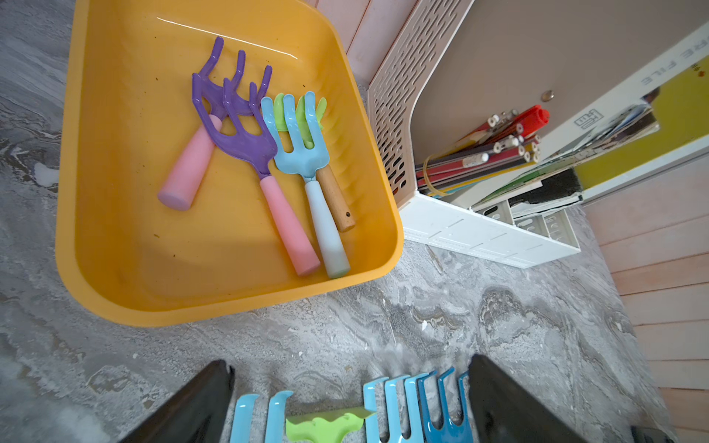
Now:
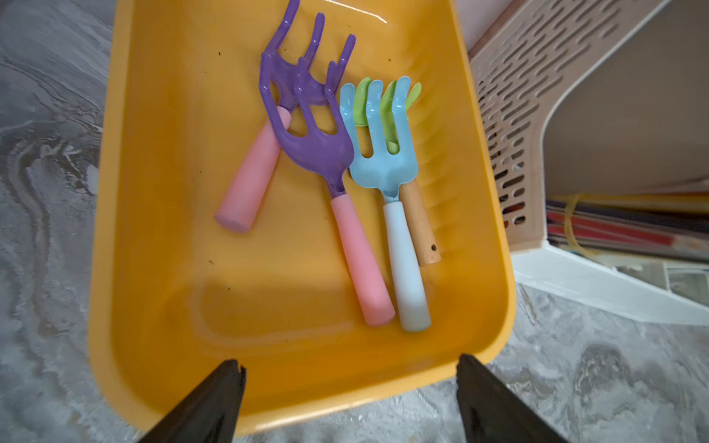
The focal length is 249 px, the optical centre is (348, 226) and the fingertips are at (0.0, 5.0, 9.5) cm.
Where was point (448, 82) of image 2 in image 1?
[344, 98]
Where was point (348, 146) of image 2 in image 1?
[272, 144]
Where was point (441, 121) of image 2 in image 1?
[344, 126]
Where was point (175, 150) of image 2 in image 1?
[120, 148]
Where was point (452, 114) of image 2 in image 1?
[350, 121]
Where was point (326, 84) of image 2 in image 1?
[250, 100]
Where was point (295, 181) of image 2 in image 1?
[229, 171]
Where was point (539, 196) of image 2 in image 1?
[411, 164]
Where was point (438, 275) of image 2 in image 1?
[355, 237]
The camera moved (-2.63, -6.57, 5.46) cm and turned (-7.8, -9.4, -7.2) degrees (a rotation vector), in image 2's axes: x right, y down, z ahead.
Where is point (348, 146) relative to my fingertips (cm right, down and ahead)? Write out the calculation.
In image 1: (272, 144)
Lens distortion: small
Without the rotation = (272, 144) rotated by (7.8, 9.4, 7.2) degrees = (325, 101)
Parallax in y = 101 - 146 = -45 px
Pixels from centre = 101 - 226 = -125 px
Depth = (focal length · move down - pixels from centre · move ahead) / parallax = (249 · (-6.57) - (-125) · 5.46) / (-45) = (-1635.93 - (-682.5)) / (-45) = -953.43 / (-45) = 21.2 cm
Right of the camera ≈ 0.0 cm
Down from the camera ≈ -6.4 cm
From the fingertips = (right, down, depth) - fingertips = (0.0, -6.4, 21.2) - (0.0, 5.0, 9.5) = (0.0, -11.4, 11.7) cm
Between the fingers? no
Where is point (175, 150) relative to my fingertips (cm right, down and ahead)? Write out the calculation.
In image 1: (120, 148)
Lens distortion: small
Without the rotation = (120, 148) rotated by (7.8, 9.4, 7.2) degrees = (188, 97)
Parallax in y = 97 - 150 = -53 px
Pixels from centre = 97 - 226 = -129 px
Depth = (focal length · move down - pixels from centre · move ahead) / parallax = (249 · (-6.57) - (-129) · 5.46) / (-53) = (-1635.93 - (-704.34)) / (-53) = -931.59 / (-53) = 17.6 cm
Right of the camera ≈ -12.2 cm
Down from the camera ≈ -5.1 cm
From the fingertips = (right, down, depth) - fingertips = (-12.2, -5.1, 17.6) - (0.0, 5.0, 9.5) = (-12.2, -10.1, 8.1) cm
Between the fingers? no
